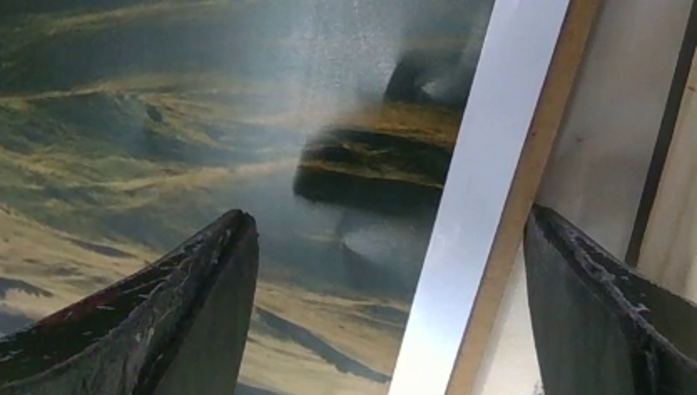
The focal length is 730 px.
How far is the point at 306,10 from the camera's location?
0.475ft

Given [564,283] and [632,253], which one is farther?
[632,253]

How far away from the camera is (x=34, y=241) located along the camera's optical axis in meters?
0.205

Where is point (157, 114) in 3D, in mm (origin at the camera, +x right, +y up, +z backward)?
(-44, 19, -170)

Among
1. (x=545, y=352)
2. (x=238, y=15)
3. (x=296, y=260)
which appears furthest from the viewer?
(x=296, y=260)

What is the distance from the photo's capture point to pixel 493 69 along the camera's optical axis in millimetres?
136

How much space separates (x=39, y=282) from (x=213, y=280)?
11.5 cm

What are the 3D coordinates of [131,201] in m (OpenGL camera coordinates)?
(-0.053, -0.001, -0.185)

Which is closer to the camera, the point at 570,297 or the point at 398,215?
the point at 570,297

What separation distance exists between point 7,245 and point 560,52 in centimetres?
16.0

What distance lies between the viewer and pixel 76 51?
0.564 feet

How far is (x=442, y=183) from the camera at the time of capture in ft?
0.493

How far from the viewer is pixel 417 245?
15.9 cm

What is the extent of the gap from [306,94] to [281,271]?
0.046 metres

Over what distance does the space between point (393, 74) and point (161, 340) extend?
73mm

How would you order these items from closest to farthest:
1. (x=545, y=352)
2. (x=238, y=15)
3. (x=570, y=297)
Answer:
1. (x=570, y=297)
2. (x=545, y=352)
3. (x=238, y=15)

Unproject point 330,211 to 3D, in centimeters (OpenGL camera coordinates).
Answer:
(-0.4, -0.3, -16.4)

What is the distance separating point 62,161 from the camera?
18.8cm

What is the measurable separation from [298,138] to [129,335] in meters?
0.078

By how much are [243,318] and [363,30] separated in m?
0.060

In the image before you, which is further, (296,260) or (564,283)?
(296,260)

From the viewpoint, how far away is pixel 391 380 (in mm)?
178

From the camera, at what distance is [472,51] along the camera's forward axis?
0.136 m
